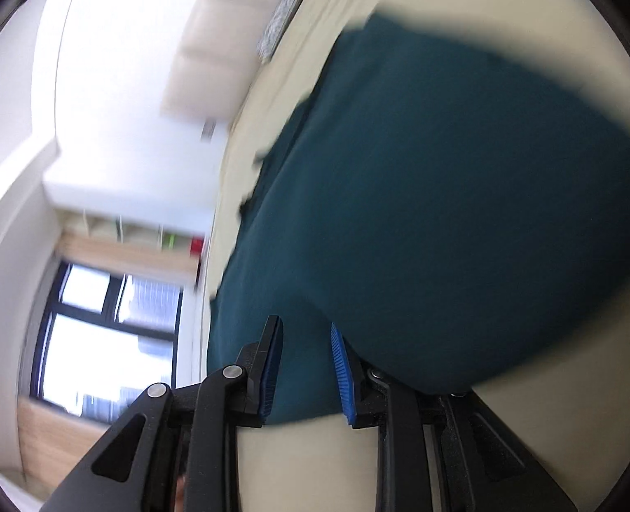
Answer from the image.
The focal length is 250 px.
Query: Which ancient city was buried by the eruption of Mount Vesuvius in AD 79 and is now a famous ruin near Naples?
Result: Pompeii
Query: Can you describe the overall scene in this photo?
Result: A black gripper reaches toward a dark green piece of fabric lying on a pale beige surface. The view is tilted, with a bright window and white walls in the background on the left. Part of the fabric close to the camera is blurry.
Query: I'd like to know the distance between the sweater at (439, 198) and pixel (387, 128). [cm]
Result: approximately 4.3 cm
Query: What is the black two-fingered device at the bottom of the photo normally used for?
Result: It is used for gripping and picking up objects.
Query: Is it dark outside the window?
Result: No, bright daylight is coming through the window.
